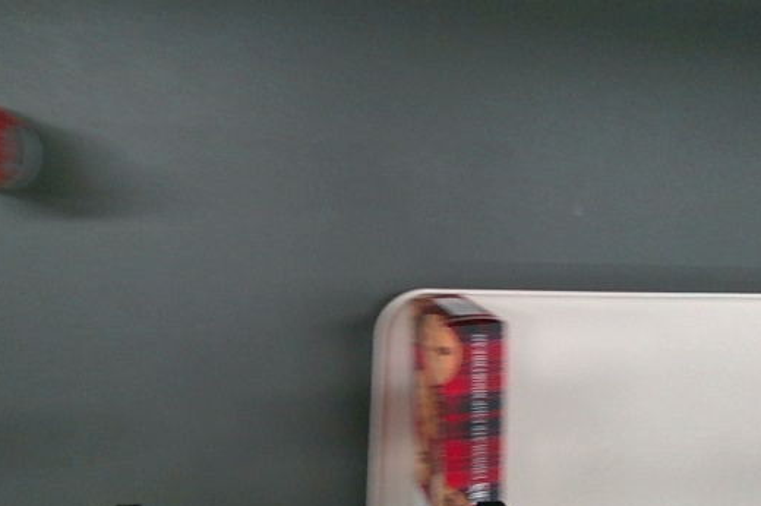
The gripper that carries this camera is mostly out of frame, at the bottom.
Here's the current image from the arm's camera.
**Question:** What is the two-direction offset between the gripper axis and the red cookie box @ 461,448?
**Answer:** 3.0 inches to the right and 1.6 inches down

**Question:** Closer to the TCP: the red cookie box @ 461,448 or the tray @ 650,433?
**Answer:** the red cookie box

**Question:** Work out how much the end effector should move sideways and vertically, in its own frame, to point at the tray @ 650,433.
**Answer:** 10.1 inches to the right and 3.3 inches down

